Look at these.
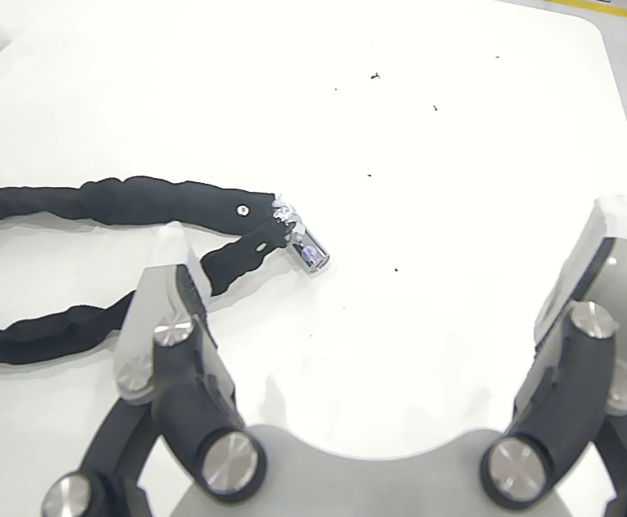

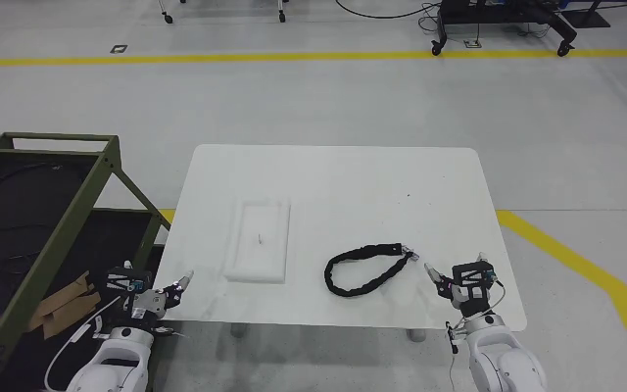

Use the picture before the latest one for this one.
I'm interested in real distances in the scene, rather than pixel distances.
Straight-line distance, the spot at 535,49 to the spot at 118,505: 0.501m.
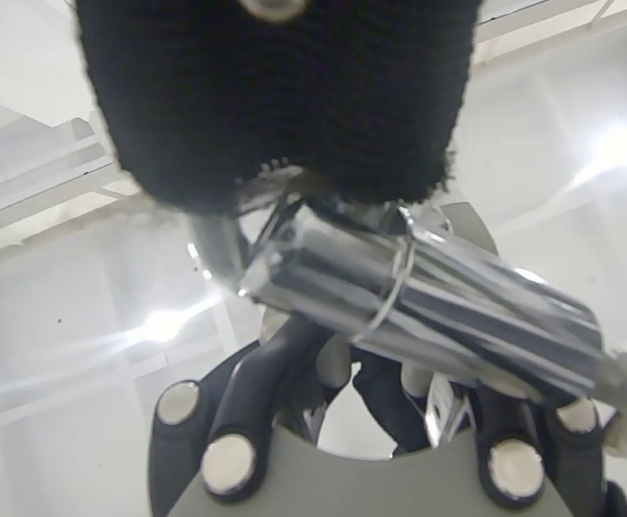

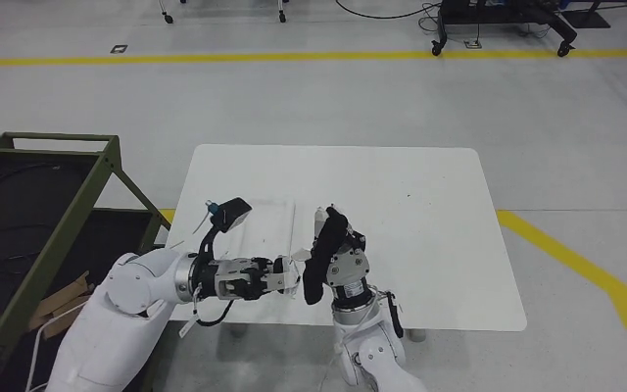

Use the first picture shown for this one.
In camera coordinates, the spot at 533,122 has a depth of 0.332m.
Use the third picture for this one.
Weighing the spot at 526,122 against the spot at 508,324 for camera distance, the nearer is the spot at 508,324.
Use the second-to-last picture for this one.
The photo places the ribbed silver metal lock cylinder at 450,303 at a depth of 0.063m.
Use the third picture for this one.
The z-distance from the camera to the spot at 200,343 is 4.482m.
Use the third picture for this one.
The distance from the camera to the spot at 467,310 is 0.064m.
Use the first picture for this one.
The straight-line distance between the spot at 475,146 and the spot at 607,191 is 0.116m.
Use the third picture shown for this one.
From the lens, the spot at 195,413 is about 0.075m away.
